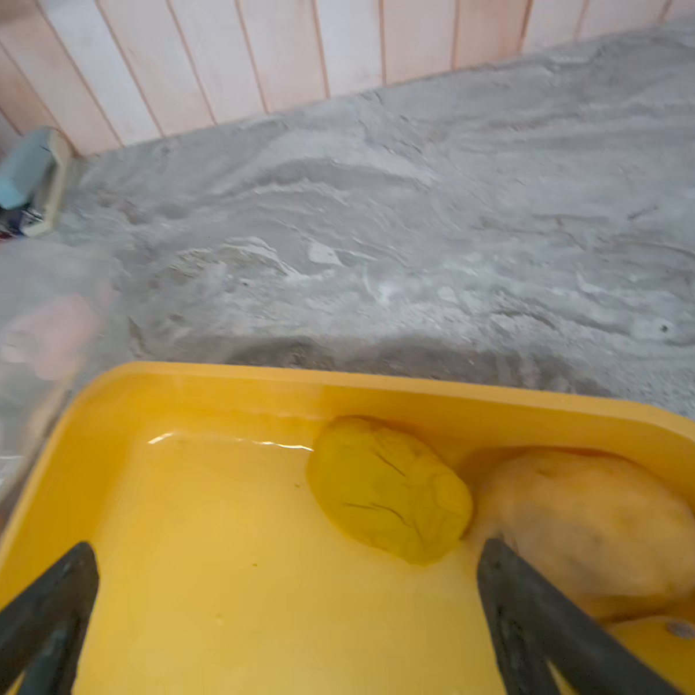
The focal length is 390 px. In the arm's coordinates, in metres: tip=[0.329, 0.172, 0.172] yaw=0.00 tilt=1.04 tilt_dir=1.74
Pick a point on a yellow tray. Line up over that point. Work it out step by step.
Yellow tray: at (245, 602)
Where the gripper would land: (367, 584)
Error right in the image ≈ -0.074 m
Error up in the image ≈ -0.008 m
Image right, in the arm's axes = (cos(yaw), sin(yaw)) = (cos(0.00), sin(0.00)) = (1.000, 0.000)
Image up, in the arm's axes = (-sin(yaw), cos(yaw)) = (0.000, 1.000)
Move = error right × image right + error up × image up = -0.074 × (1.000, 0.000) + (-0.008) × (0.000, 1.000) = (-0.074, -0.008) m
New position = tip + move = (0.329, 0.172) + (-0.074, -0.008) = (0.255, 0.164) m
Distance to move = √((-0.074)² + (-0.008)²) = 0.074 m
Lined up before moving (within 0.02 m)? 0.074 ≥ 0.02, so no
